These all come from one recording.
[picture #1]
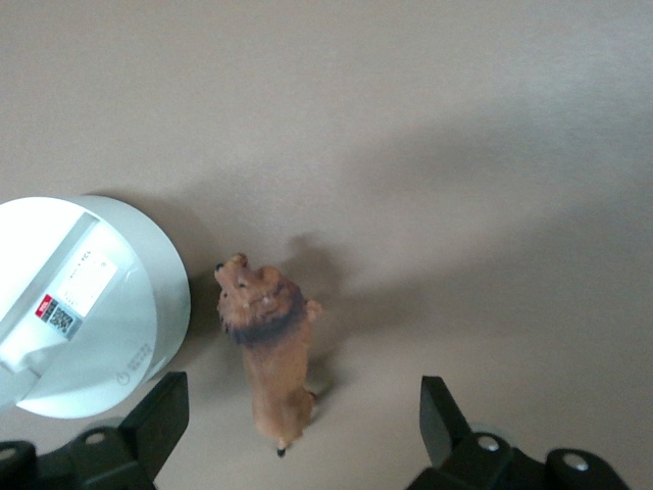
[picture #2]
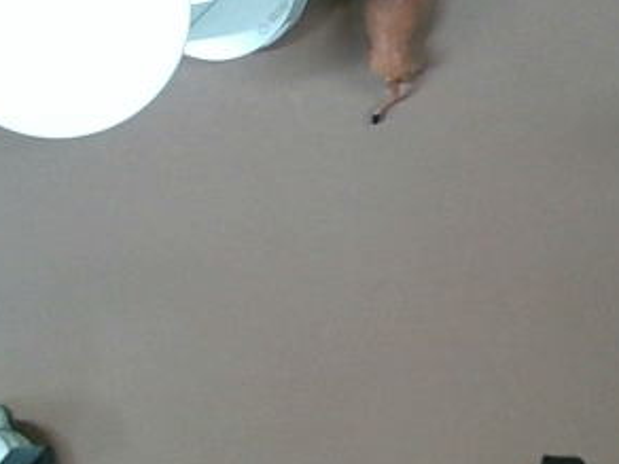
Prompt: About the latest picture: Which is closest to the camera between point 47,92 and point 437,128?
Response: point 47,92

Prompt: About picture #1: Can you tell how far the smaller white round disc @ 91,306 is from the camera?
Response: 20.8 centimeters

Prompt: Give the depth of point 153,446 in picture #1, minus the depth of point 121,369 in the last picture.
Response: -56.5 centimeters

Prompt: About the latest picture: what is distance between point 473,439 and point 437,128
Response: 24.3 centimeters

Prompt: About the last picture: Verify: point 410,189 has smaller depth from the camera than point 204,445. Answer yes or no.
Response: yes

